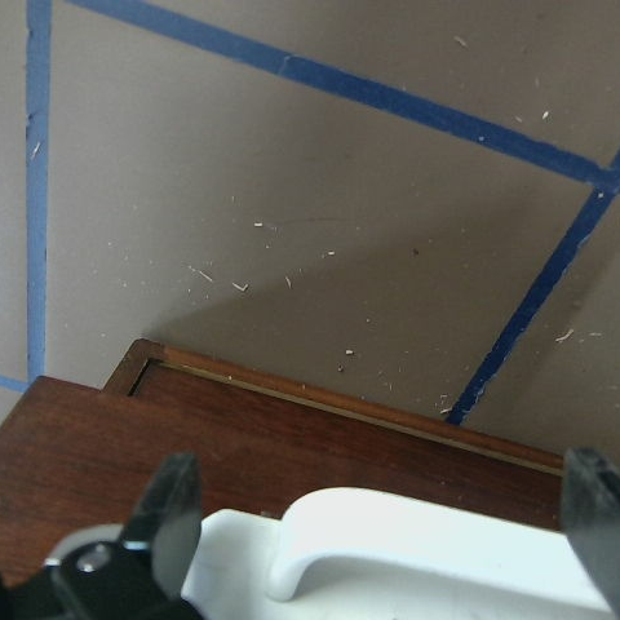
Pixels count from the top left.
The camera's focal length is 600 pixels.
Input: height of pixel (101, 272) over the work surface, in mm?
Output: 0
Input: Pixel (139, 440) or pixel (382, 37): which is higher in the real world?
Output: pixel (139, 440)
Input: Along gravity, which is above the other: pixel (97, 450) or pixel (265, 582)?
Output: pixel (265, 582)
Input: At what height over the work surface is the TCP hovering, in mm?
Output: 138
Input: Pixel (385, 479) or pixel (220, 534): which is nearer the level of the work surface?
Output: pixel (385, 479)
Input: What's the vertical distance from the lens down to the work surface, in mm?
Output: 244
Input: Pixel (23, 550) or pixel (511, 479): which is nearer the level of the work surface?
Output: pixel (511, 479)
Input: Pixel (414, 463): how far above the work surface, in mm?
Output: 35
